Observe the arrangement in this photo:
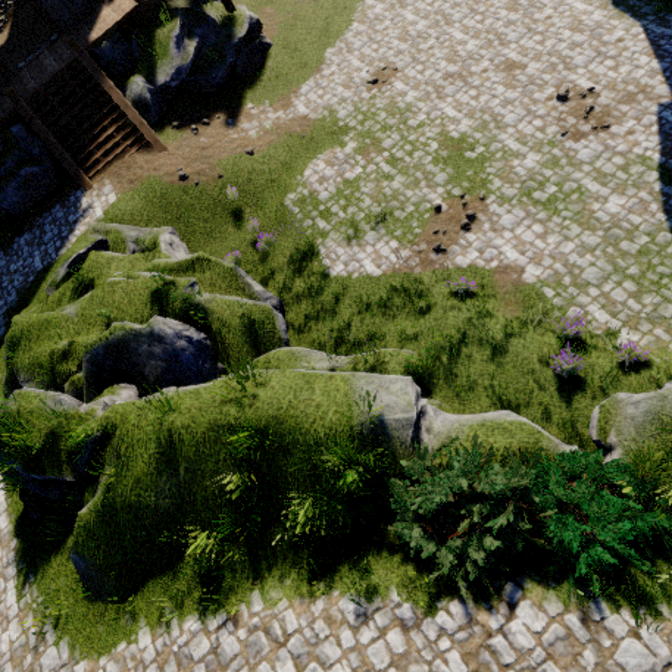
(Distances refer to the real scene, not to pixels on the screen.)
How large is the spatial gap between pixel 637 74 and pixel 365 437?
1351cm

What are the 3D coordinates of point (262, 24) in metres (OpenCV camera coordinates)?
(-3.19, -13.54, 21.81)

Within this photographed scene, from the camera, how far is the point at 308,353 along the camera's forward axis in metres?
12.0

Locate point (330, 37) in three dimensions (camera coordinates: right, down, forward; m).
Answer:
(-0.23, -12.42, 20.79)

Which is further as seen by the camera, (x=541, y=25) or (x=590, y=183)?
(x=541, y=25)

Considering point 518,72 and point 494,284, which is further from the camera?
point 518,72

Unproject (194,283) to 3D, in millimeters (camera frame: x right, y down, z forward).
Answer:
(-3900, -1419, 13270)

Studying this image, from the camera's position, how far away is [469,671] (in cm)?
634

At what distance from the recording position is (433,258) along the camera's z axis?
13282 mm

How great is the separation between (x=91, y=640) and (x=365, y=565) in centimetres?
550

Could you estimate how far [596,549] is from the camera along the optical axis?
21.4 feet

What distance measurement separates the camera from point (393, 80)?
17825 mm

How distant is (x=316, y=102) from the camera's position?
18944mm

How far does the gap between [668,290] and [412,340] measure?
228 inches

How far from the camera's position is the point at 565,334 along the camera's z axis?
10.5 m

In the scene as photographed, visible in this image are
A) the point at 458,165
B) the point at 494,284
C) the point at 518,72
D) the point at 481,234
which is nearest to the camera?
the point at 494,284

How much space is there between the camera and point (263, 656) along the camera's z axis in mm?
7060

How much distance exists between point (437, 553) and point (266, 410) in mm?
3734

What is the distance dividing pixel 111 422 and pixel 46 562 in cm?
348

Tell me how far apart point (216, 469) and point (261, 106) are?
54.0 ft

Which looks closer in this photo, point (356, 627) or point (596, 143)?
point (356, 627)

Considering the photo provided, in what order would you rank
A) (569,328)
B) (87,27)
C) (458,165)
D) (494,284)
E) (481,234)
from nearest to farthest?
1. (569,328)
2. (494,284)
3. (481,234)
4. (458,165)
5. (87,27)

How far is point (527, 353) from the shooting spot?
10.5 meters
